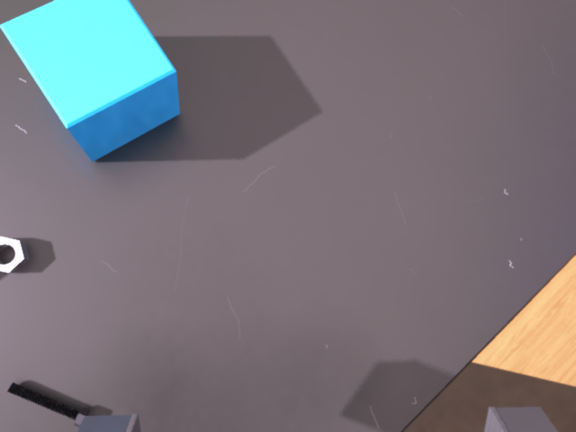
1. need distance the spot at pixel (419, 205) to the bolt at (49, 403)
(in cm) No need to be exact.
18 cm.
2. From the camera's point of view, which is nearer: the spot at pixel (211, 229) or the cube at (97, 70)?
The cube at (97, 70).
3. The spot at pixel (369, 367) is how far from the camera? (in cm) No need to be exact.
21 cm.
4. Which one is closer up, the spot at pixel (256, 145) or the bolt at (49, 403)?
The bolt at (49, 403).
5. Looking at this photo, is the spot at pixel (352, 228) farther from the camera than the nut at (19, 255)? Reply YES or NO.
YES.
